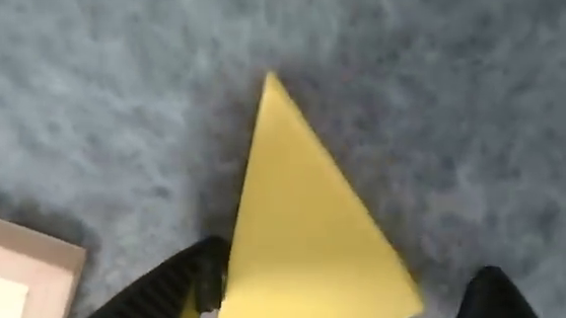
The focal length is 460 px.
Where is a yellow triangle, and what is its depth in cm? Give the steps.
Position in the image: (319, 281)
Endpoints: (235, 234), (405, 268)
Apparent size = sqrt((405 - 235)^2 + (268 - 234)^2) = 173 px
Real size ≈ 3.9 cm
Depth = focal length * real size / apparent size = 460 * 3.9 / 173 = 10.4 cm
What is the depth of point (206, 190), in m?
0.105
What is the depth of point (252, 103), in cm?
9.4
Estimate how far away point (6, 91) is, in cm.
9.5
